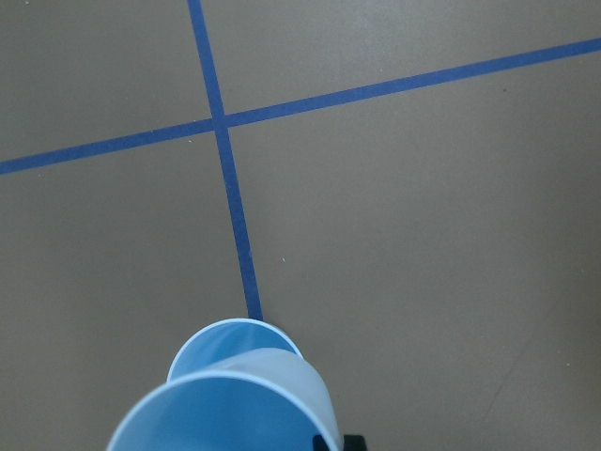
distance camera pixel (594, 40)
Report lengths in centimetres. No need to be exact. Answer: 33
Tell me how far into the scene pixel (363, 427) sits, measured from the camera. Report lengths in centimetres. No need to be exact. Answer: 30
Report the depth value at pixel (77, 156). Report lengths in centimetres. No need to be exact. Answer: 33
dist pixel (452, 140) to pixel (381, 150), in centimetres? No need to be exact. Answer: 5
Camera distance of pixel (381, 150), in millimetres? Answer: 326
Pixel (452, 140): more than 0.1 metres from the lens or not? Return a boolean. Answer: true
